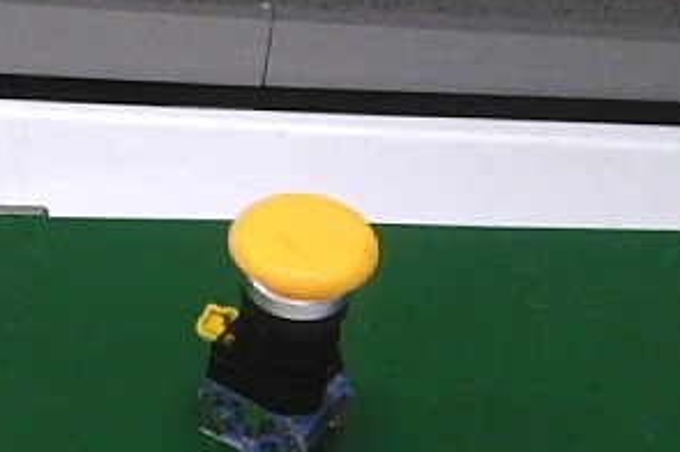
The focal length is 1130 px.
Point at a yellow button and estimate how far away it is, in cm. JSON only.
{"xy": [305, 247], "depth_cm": 28.0}
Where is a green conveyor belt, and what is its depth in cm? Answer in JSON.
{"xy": [586, 397], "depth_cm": 35.7}
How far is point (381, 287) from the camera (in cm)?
38.7
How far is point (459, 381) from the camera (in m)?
0.358
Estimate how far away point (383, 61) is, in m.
0.568
